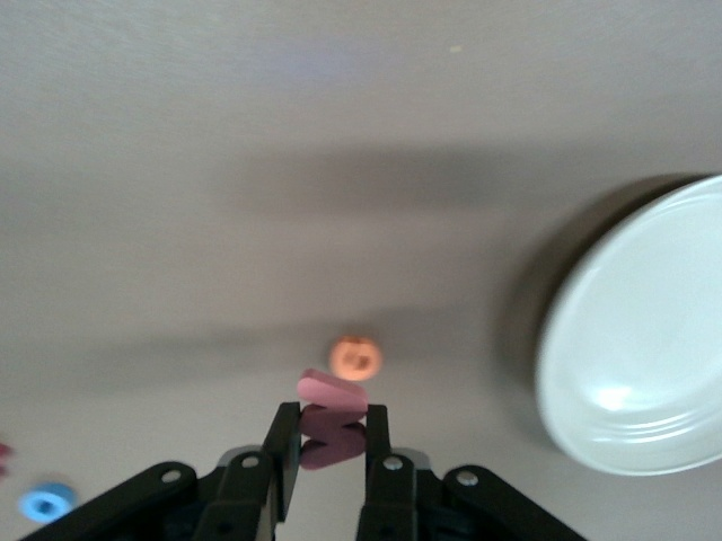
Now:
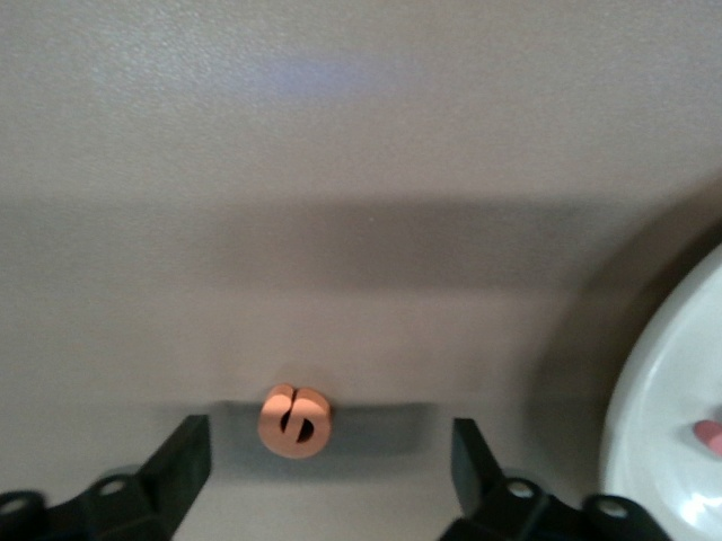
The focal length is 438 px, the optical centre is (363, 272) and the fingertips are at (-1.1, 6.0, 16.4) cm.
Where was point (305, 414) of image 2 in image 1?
[359, 352]
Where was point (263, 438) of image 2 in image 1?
[336, 369]
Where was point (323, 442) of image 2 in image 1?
[377, 367]
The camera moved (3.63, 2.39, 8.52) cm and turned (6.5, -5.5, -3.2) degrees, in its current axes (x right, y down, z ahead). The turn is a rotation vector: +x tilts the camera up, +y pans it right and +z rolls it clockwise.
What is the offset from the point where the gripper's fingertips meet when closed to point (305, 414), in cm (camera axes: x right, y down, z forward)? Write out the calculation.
Match in image 1: (359, 352)
Lens distortion: small
Without the rotation = (359, 352) rotated by (-6.5, 5.5, 3.2) degrees = (396, 406)
Parallax in x = 396 - 305 = 91 px
Pixels from centre = 396 - 363 = 33 px
Depth = (focal length · move right - pixels from centre · move ahead) / parallax = (438 · 3.63 - 33 · 8.52) / 91 = (1589.94 - 281.16) / 91 = 1308.78 / 91 = 14.4 cm
Right of the camera = (x - centre x) · depth / focal length = (305 - 363) · 14.4 / 438 = -1.9 cm
Down from the camera = (y - centre y) · depth / focal length = (414 - 272) · 14.4 / 438 = 4.7 cm
Offset = (right, down, depth) - fingertips = (-1.9, 4.7, 14.4) - (-1.1, 6.0, 16.4) = (-0.8, -1.3, -2.0) cm
Between the fingers? maybe
